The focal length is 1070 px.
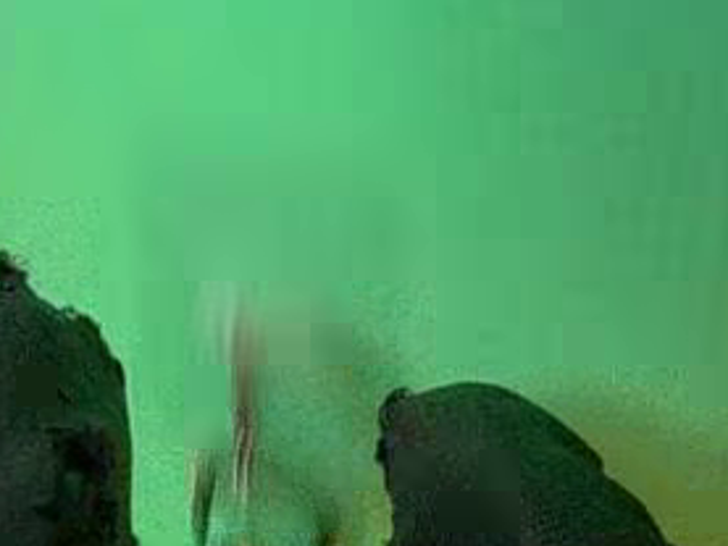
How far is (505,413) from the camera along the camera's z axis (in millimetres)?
91

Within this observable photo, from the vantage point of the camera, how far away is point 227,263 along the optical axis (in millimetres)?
148

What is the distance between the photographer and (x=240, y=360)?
0.151 m

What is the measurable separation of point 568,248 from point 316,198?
3.5 centimetres

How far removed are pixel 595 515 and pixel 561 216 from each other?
0.036 m

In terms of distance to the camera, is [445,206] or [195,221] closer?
[445,206]

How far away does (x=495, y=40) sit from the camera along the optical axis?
0.107 m

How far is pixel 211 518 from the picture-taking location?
0.536 ft

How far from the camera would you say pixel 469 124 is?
0.365ft

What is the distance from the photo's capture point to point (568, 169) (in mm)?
105

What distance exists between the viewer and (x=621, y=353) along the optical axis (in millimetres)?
106

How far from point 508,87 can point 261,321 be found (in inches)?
2.09

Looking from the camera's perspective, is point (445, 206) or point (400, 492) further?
point (445, 206)

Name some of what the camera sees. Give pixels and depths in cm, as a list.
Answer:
- blurred keys (245,518): 15.8 cm

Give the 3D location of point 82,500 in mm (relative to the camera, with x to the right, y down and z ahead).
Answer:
(-19, 15, 69)

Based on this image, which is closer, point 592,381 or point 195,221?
point 592,381

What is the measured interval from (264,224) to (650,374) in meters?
0.055

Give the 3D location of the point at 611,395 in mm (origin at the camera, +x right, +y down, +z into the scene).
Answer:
(23, 12, 108)
